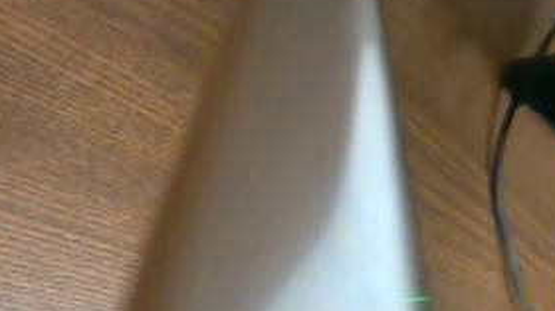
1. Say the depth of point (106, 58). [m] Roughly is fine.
Somewhere near 0.21 m.
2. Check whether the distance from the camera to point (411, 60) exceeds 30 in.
No.
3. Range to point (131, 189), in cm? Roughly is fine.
It's roughly 22 cm from the lens.
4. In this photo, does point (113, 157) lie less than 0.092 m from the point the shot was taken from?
No.
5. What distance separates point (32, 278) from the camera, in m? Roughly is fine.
0.20 m or so.
